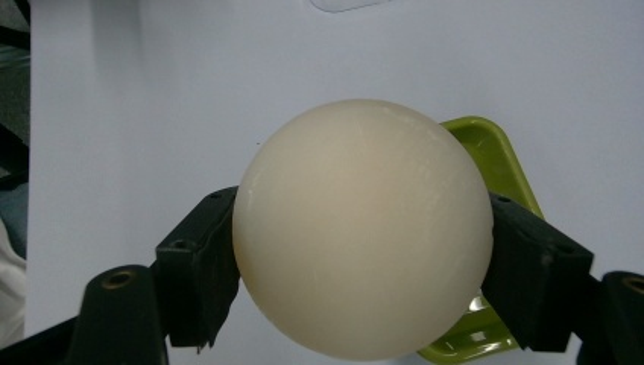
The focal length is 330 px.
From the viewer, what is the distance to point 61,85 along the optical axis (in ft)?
0.887

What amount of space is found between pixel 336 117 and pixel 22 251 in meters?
0.398

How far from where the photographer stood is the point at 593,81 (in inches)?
9.72

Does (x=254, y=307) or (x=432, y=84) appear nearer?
(x=254, y=307)

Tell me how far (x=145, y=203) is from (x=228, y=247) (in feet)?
0.613

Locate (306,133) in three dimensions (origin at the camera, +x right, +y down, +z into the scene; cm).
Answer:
(-0.4, -1.2, 8.0)

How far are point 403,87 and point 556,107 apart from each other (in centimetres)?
11.3

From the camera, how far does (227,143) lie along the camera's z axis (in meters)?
0.247

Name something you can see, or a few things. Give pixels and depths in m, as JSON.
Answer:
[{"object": "cream-white ball", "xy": [362, 228], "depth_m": 0.074}]

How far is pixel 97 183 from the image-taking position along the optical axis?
9.54 inches

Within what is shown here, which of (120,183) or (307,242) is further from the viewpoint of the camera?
(120,183)

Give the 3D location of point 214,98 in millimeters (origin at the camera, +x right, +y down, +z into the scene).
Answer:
(-84, -66, 260)

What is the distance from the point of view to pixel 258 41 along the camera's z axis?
27.4cm

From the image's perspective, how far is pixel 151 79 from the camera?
0.880 ft

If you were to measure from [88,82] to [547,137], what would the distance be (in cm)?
35.9

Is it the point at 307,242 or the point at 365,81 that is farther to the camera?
the point at 365,81

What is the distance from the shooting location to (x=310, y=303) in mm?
76

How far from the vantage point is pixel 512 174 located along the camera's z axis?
0.191 meters
